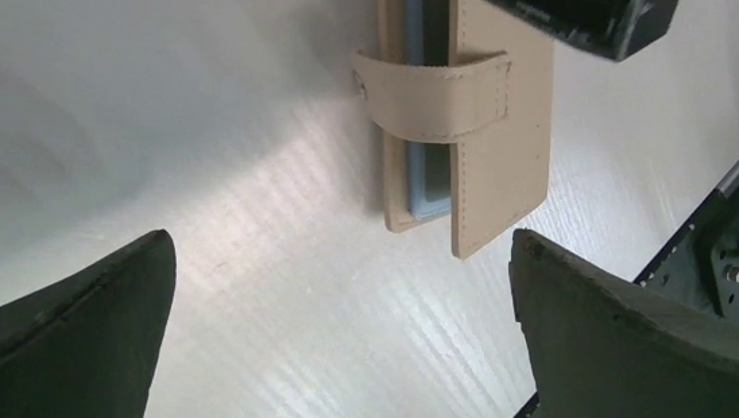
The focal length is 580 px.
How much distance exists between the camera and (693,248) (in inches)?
13.63

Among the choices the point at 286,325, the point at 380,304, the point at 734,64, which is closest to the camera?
the point at 286,325

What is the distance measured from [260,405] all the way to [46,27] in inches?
5.53

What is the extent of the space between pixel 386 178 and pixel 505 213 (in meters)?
0.043

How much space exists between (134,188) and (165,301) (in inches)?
1.55

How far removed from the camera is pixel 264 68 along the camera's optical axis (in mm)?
172

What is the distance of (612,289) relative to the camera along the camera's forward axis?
4.11 inches

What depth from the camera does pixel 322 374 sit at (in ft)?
0.720

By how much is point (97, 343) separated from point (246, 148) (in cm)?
8.6

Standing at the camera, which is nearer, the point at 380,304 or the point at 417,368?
the point at 380,304

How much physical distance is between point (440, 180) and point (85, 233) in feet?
0.371

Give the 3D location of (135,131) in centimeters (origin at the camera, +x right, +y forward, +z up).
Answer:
(-6.5, 15.6, 2.1)

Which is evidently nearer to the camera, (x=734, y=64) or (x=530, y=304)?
(x=530, y=304)

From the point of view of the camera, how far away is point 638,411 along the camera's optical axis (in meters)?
0.087

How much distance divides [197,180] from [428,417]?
0.154 m

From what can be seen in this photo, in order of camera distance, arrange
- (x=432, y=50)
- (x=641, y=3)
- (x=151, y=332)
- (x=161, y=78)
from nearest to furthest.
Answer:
(x=641, y=3) < (x=151, y=332) < (x=161, y=78) < (x=432, y=50)

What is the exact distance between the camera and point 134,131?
15.6 cm

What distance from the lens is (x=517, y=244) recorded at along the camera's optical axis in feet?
0.481

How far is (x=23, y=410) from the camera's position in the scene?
0.080 meters

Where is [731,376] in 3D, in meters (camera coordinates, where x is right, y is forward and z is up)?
(0.040, 0.066, -0.018)

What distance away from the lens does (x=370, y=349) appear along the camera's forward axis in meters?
0.229

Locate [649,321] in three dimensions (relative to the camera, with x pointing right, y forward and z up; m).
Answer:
(0.042, 0.089, -0.017)

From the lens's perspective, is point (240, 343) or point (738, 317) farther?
point (738, 317)
